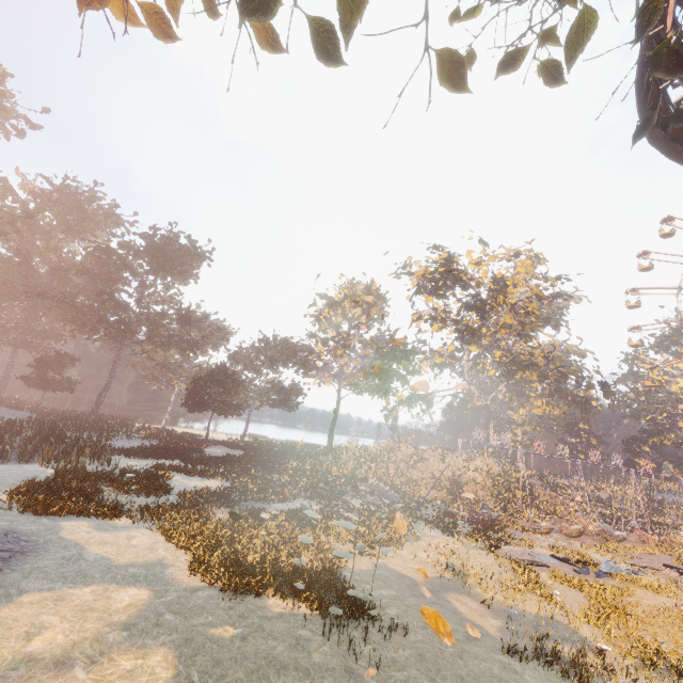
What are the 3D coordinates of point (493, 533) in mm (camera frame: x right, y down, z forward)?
(10771, 13568, 24188)

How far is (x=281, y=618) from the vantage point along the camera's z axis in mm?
7930

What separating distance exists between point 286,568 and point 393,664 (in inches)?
178

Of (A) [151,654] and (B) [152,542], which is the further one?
(B) [152,542]

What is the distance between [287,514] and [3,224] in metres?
46.2

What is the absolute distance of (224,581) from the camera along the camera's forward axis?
8695 millimetres

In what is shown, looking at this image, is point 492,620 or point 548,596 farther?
point 548,596

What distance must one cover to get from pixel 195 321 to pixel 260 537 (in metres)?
38.2

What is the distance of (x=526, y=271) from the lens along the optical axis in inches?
2094

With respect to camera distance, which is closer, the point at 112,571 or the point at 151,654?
the point at 151,654

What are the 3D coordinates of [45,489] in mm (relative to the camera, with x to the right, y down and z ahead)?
(-11633, 5806, 13414)

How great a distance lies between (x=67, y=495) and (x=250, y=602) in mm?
9179

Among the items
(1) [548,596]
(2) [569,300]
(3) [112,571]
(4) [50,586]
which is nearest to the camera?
(4) [50,586]

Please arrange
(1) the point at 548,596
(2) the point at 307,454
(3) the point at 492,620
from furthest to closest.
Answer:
(2) the point at 307,454 → (1) the point at 548,596 → (3) the point at 492,620

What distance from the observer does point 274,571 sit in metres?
9.70

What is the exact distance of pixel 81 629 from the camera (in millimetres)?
6477

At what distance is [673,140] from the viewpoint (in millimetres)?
9367

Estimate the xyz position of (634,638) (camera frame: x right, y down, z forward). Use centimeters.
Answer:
(1010, 1025, 1177)

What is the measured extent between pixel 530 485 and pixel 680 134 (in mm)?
37810

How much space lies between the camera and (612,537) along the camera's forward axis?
101ft

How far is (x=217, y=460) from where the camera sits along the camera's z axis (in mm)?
27047

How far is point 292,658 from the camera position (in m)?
6.66

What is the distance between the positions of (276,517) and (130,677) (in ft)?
33.7
